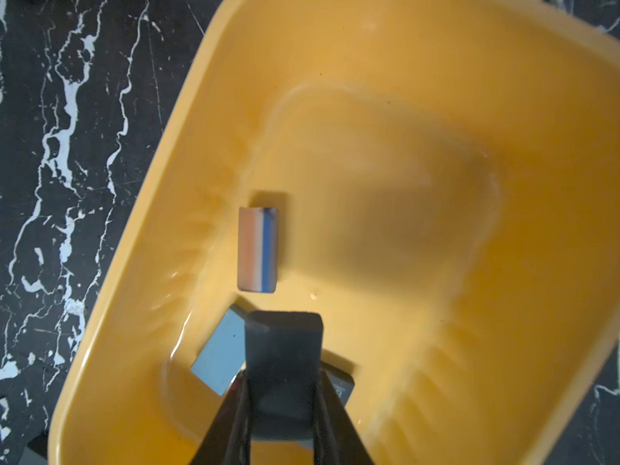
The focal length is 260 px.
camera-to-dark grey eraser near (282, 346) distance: 8 cm
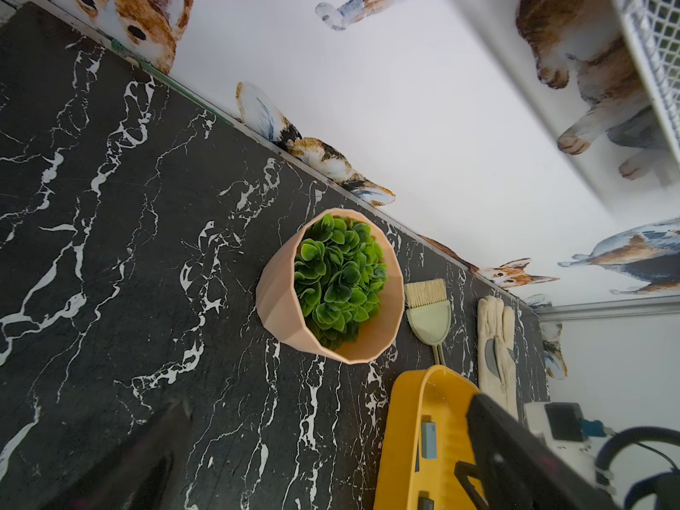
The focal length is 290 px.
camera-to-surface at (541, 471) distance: 7 cm
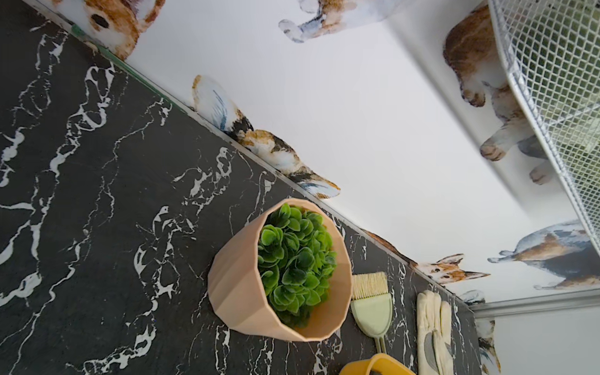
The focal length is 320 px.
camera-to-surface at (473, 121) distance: 43 cm
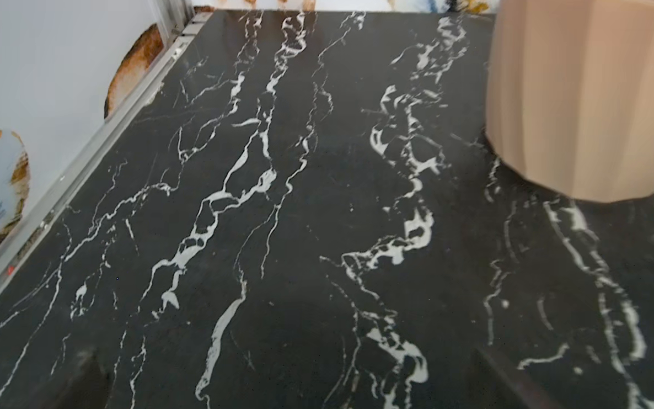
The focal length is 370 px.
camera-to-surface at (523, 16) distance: 18 cm
